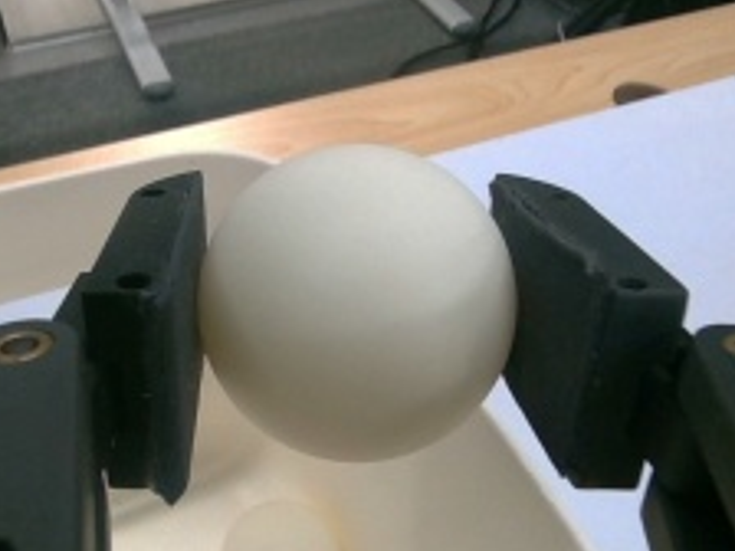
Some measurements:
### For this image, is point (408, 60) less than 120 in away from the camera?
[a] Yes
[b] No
[a] Yes

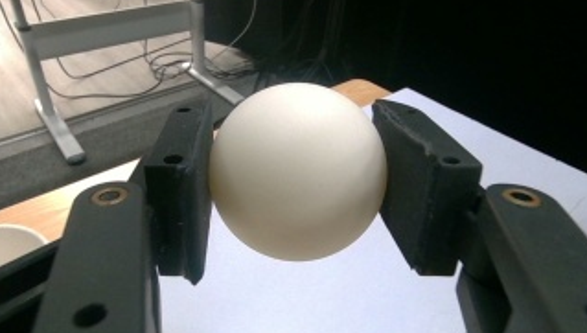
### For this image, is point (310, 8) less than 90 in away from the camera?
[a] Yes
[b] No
[a] Yes

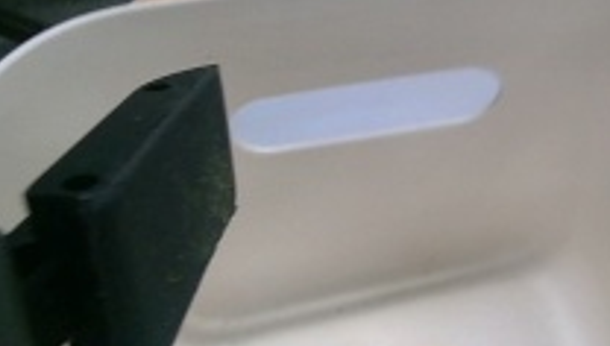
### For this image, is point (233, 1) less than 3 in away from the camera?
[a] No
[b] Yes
[a] No

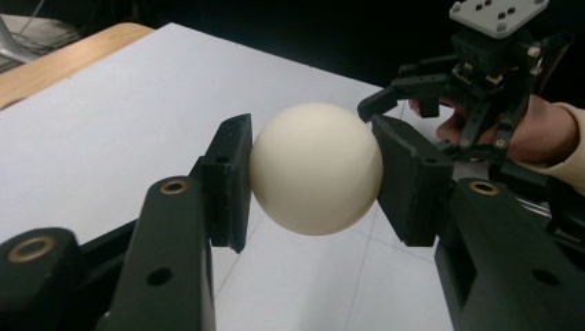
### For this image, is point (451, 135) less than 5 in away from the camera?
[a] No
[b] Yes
[a] No

